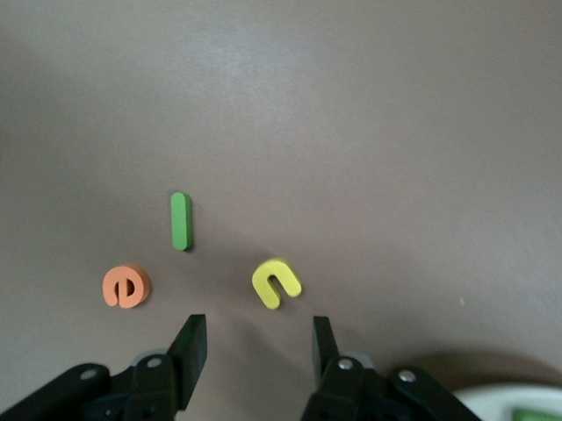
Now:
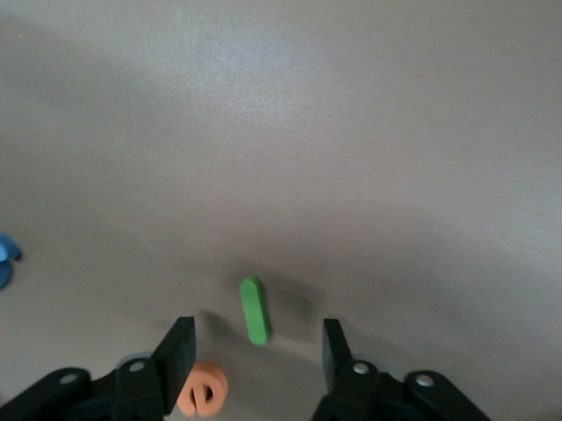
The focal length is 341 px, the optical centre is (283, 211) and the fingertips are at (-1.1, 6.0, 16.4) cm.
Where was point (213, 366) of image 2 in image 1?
[140, 267]
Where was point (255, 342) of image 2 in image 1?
[176, 247]
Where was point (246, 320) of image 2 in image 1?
[172, 227]
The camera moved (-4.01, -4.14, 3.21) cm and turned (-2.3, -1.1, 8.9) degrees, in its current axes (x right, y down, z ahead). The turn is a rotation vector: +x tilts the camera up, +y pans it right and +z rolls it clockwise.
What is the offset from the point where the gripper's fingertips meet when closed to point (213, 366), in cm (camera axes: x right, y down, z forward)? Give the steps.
Match in image 1: (140, 267)
Lens distortion: small
With the camera's turn undone = (140, 267) rotated by (2.3, 1.1, -8.9) degrees = (158, 273)
Shift in y = 273 - 366 = -93 px
Pixels from centre = 273 - 211 = 62 px
Depth = (focal length * move down - pixels from centre * move ahead) / shift = (341 * (-4.14) - 62 * 3.21) / (-93) = (-1411.74 - 199.02) / (-93) = -1610.76 / (-93) = 17.3 cm
Right of the camera = (x - centre x) * depth / focal length = (213 - 283) * 17.3 / 341 = -3.6 cm
Down from the camera = (y - centre y) * depth / focal length = (366 - 211) * 17.3 / 341 = 7.9 cm
From the fingertips = (right, down, depth) - fingertips = (-3.6, 7.9, 17.3) - (-1.1, 6.0, 16.4) = (-2.5, 1.9, 0.9) cm
If I closed now, would that point be between the fingertips? no
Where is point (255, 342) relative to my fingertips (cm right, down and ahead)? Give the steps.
Match in image 1: (176, 247)
Lens distortion: small
With the camera's turn undone = (176, 247) rotated by (2.3, 1.1, -8.9) degrees = (189, 249)
Shift in y = 249 - 342 = -93 px
Pixels from centre = 249 - 211 = 38 px
Depth = (focal length * move down - pixels from centre * move ahead) / shift = (341 * (-4.14) - 38 * 3.21) / (-93) = (-1411.74 - 121.98) / (-93) = -1533.72 / (-93) = 16.5 cm
Right of the camera = (x - centre x) * depth / focal length = (255 - 283) * 16.5 / 341 = -1.4 cm
Down from the camera = (y - centre y) * depth / focal length = (342 - 211) * 16.5 / 341 = 6.3 cm
From the fingertips = (right, down, depth) - fingertips = (-1.4, 6.3, 16.5) - (-1.1, 6.0, 16.4) = (-0.3, 0.3, 0.1) cm
If I closed now, would that point be between the fingertips? yes
